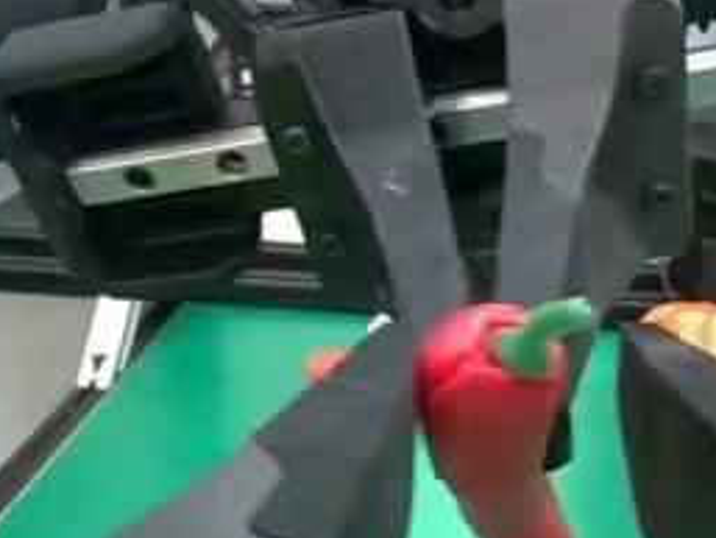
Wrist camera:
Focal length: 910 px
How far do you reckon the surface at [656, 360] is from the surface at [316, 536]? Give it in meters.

0.048 m

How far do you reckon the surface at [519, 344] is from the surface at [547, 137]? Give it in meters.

0.053 m

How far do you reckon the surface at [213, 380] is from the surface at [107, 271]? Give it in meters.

0.355 m

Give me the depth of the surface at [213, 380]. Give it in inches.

21.8 in

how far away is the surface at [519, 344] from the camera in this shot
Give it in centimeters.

9.3 cm

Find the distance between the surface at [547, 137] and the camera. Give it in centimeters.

13.7 cm

